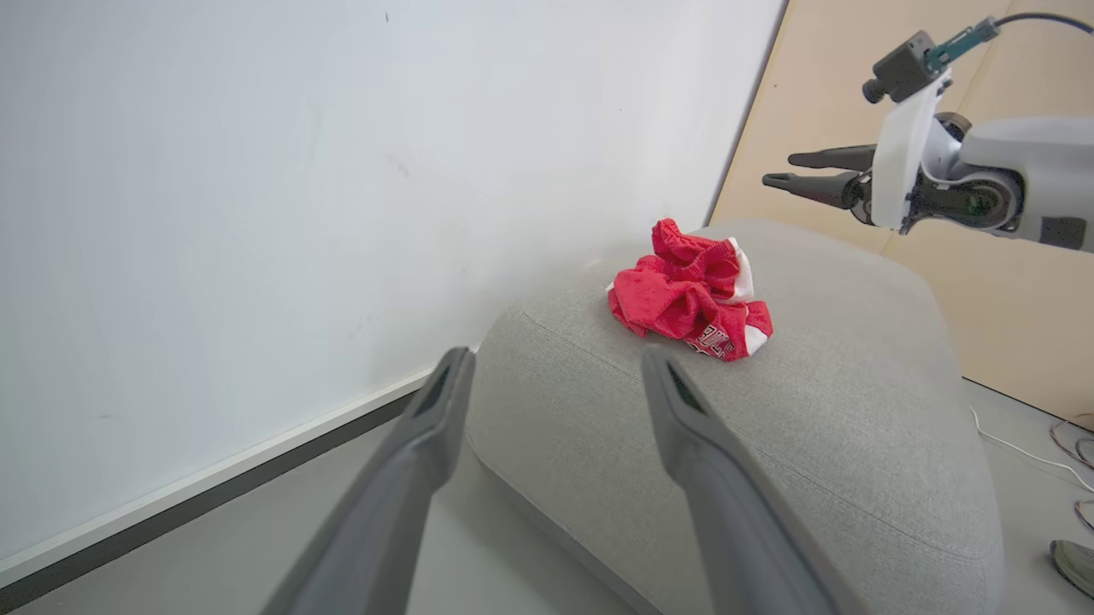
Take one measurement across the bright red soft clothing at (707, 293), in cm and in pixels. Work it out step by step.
Real size: about 15.8 cm
Endpoints: (628, 269), (768, 312)
Size in the image = sqrt((768 - 628)^2 + (312 - 269)^2) = 146 px
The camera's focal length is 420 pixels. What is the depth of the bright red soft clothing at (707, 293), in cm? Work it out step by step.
Depth = focal length * real size / size in the image = 420 * 15.8 / 146 = 45.5 cm
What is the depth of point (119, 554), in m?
0.462
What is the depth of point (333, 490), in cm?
60.1
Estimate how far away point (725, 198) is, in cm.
148.6
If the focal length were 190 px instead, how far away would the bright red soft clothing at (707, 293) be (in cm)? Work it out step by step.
Depth = focal length * real size / size in the image = 190 * 15.8 / 146 = 20.6 cm
